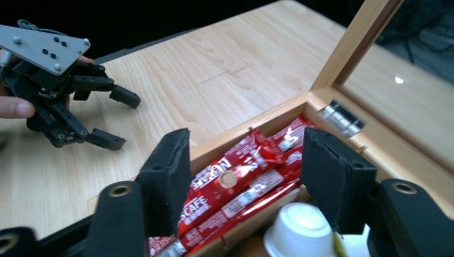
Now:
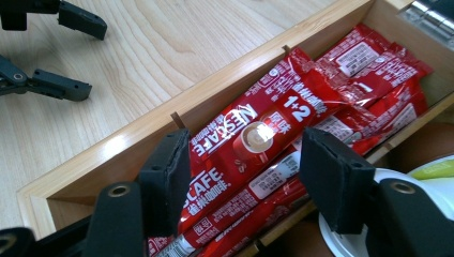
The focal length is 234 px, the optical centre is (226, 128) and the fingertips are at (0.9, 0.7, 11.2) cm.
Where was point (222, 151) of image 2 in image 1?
[208, 186]
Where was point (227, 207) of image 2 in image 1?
[208, 222]
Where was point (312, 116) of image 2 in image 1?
[259, 168]
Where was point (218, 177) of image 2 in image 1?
[204, 201]
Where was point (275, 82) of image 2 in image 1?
[242, 148]
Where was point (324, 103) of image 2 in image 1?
[266, 161]
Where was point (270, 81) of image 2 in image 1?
[240, 147]
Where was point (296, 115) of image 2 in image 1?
[250, 167]
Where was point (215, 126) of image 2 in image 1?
[206, 172]
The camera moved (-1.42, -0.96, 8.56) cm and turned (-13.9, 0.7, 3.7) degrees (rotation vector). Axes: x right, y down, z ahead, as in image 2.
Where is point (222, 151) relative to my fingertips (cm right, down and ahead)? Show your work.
Match in image 1: (208, 186)
Lens distortion: small, but the parallax is too slight for a reliable depth
Estimated depth ≈ 11.6 cm
Right of the camera = (x - centre x) · depth / focal length = (222 - 226) · 11.6 / 234 = -0.2 cm
Down from the camera = (y - centre y) · depth / focal length = (151 - 128) · 11.6 / 234 = 1.1 cm
From the fingertips = (right, down, depth) - fingertips = (-0.2, 1.1, 11.6) - (0.9, 0.7, 11.2) = (-1.1, 0.4, 0.4) cm
Between the fingers? yes
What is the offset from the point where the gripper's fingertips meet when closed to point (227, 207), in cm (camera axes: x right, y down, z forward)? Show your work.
Match in image 1: (208, 222)
Lens distortion: small
Without the rotation = (208, 222) rotated by (13.9, -0.7, -3.7) degrees = (210, 162)
Shift in y = 162 - 207 = -45 px
Pixels from centre = 162 - 128 = 34 px
Depth = (focal length · move down - pixels from centre · move ahead) / shift = (234 · (-0.96) - 34 · 8.56) / (-45) = (-224.64 - 291.04) / (-45) = -515.68 / (-45) = 11.5 cm
Right of the camera = (x - centre x) · depth / focal length = (227 - 226) · 11.5 / 234 = 0.0 cm
Down from the camera = (y - centre y) · depth / focal length = (207 - 128) · 11.5 / 234 = 3.9 cm
From the fingertips = (right, down, depth) - fingertips = (0.0, 3.9, 11.5) - (0.9, 0.7, 11.2) = (-0.9, 3.2, 0.3) cm
Between the fingers? no
